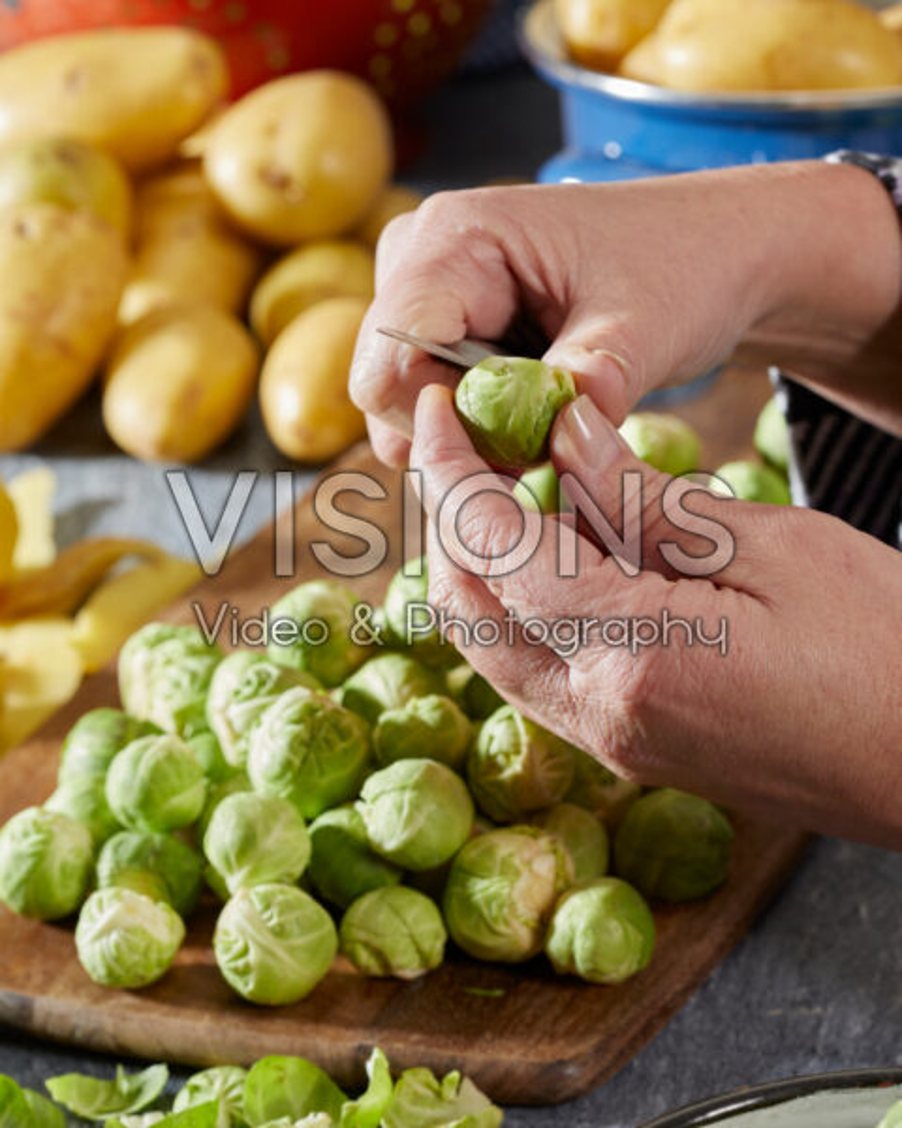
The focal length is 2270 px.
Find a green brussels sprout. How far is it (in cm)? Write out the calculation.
Position in the image: (309, 752)
Edges: (260, 720), (359, 784)
Span in pixels = √((359 - 260)² + (784 - 720)²) = 118 px
True span ≈ 3.1 cm
Depth = focal length × true span / span in pixels = 2270 × 3.1 / 118 = 59.6 cm
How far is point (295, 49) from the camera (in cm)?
102.7
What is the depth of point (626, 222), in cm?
59.7
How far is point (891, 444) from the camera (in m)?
0.697
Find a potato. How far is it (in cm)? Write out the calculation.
Position in the image: (301, 156)
Edges: (218, 198), (384, 113)
Span in pixels = √((384 - 218)² + (198 - 113)²) = 186 px
True span ≈ 7.4 cm
Depth = focal length × true span / span in pixels = 2270 × 7.4 / 186 = 90.3 cm
